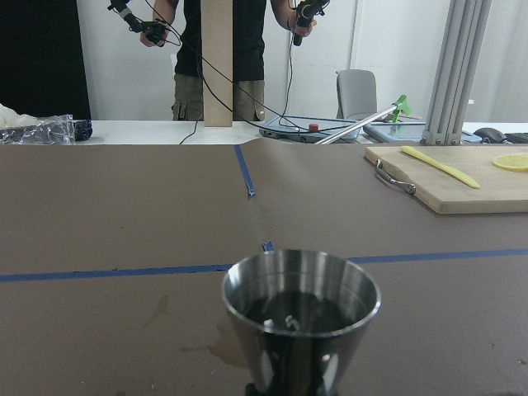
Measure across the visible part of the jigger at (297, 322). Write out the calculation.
True size ≈ 6.5 cm
Edges: (233, 322), (368, 322)
Size in pixels = 368 - 233 = 135 px
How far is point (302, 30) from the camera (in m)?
1.362
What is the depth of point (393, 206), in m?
0.471
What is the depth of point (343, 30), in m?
2.505
